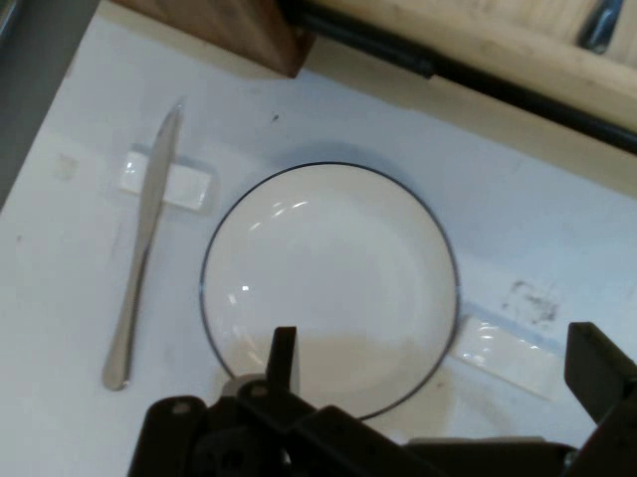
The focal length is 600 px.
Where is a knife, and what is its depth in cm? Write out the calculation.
Location: (143, 247)
Edge pixels: (112, 389), (170, 110)
Span in pixels = √((170 − 112)² + (389 − 110)²) = 285 px
Physical span ≈ 22.5 cm
Depth = focal length × physical span ÷ span in pixels = 600 × 22.5 ÷ 285 = 47.4 cm
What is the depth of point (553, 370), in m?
0.411
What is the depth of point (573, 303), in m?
0.418
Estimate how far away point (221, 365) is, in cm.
45.1
